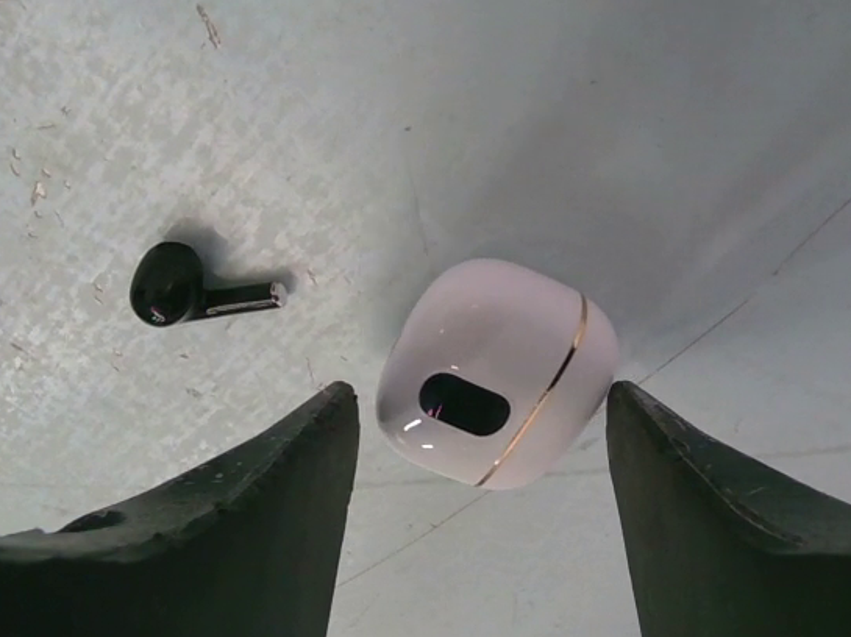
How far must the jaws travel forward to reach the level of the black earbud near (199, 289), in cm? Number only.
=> 1.6
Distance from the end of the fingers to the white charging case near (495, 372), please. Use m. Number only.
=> 0.021
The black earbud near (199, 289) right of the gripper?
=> nope
